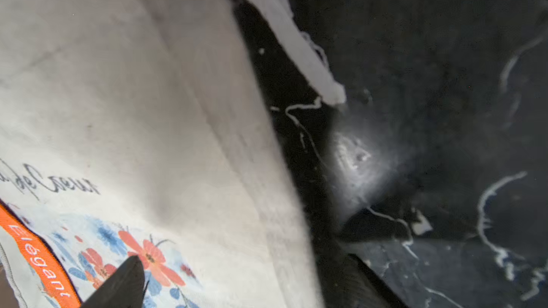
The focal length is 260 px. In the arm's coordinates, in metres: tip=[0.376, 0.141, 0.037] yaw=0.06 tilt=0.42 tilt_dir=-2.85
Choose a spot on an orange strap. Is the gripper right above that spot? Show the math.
Orange strap: at (35, 251)
Where the gripper would land: (267, 216)
Offset right in the picture ≈ -0.197 m
Offset up in the picture ≈ -0.112 m
Picture right, in the arm's axes = (cos(yaw), sin(yaw)) = (cos(0.06), sin(0.06)) = (0.998, 0.060)
Picture up, in the arm's axes = (-sin(yaw), cos(yaw)) = (-0.060, 0.998)
Move = offset right × picture right + offset up × picture up = -0.197 × (0.998, 0.060) + (-0.112) × (-0.060, 0.998) = (-0.190, -0.124) m
Goal = tip + move = (0.376, 0.141) + (-0.190, -0.124) = (0.186, 0.017) m
Length of the move = √((-0.190)² + (-0.124)²) = 0.227 m
Lined up (within 0.02 m)? 0.227 ≥ 0.02, so no
